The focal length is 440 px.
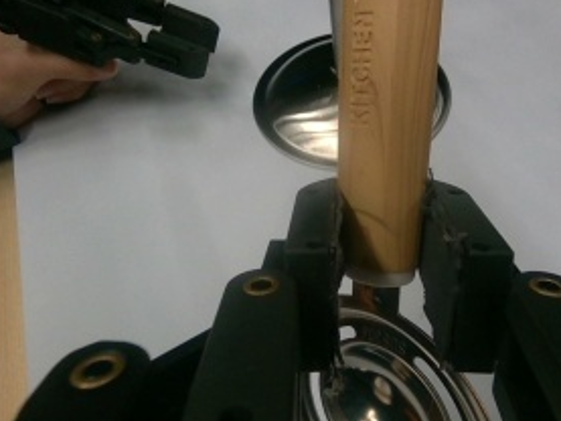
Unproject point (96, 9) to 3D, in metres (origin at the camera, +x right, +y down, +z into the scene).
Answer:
(-0.126, -0.140, 0.317)

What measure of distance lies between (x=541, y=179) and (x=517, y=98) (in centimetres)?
7.4

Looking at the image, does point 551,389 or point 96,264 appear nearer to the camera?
point 551,389

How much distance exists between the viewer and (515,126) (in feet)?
0.94

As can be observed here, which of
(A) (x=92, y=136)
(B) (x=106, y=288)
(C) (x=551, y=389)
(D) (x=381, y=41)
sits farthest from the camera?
(A) (x=92, y=136)

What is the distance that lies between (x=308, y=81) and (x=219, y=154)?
89 millimetres

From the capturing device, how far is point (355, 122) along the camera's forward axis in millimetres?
93

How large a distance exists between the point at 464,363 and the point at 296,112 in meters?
0.27

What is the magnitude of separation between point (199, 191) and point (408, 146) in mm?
228

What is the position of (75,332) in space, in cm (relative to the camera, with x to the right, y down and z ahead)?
(-11.3, 6.9, 26.4)

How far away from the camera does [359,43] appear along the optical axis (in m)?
0.09

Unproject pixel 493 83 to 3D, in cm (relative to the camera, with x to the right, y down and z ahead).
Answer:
(15.9, -9.5, 31.0)

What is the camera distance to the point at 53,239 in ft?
0.99

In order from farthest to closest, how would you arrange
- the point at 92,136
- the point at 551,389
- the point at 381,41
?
the point at 92,136, the point at 381,41, the point at 551,389

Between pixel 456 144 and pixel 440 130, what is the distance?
1.6 cm

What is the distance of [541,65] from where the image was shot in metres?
0.31

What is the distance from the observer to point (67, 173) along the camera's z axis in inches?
13.12

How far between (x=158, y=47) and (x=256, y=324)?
0.28 m

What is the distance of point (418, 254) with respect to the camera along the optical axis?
0.10 m

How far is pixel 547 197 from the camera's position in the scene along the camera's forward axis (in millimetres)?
253

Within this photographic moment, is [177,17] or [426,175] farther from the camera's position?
[177,17]

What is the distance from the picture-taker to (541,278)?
2.74 inches

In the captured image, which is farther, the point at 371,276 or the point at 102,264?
the point at 102,264
